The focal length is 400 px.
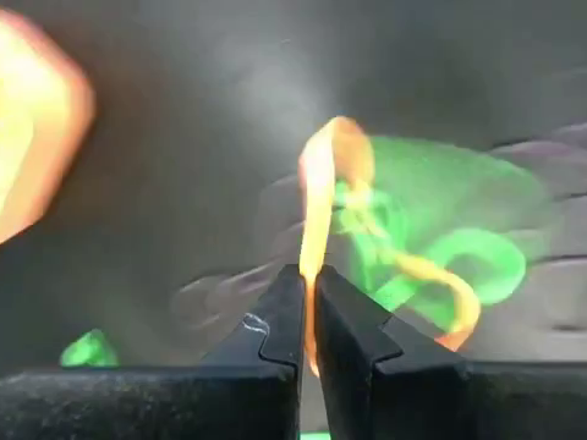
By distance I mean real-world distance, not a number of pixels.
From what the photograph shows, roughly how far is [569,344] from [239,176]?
0.21m

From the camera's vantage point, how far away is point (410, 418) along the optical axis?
4.7 cm

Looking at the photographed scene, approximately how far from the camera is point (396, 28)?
19.2 centimetres

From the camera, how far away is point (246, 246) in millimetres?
256

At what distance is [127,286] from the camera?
297mm

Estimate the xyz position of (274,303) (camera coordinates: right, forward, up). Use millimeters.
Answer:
(-4, 79, -17)

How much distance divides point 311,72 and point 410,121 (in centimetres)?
5.7

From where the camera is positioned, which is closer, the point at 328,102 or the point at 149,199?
the point at 328,102

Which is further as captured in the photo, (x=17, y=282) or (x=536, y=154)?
(x=17, y=282)

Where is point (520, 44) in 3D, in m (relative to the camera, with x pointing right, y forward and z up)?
(0.102, 0.182, 0.079)

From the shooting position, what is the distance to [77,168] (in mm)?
272

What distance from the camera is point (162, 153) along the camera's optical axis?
25.0 cm

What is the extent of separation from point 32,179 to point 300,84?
0.580 feet

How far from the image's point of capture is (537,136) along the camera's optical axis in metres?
0.19

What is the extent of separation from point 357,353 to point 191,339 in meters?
0.26

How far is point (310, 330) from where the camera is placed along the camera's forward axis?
3.71 inches

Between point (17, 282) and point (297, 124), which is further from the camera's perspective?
point (17, 282)
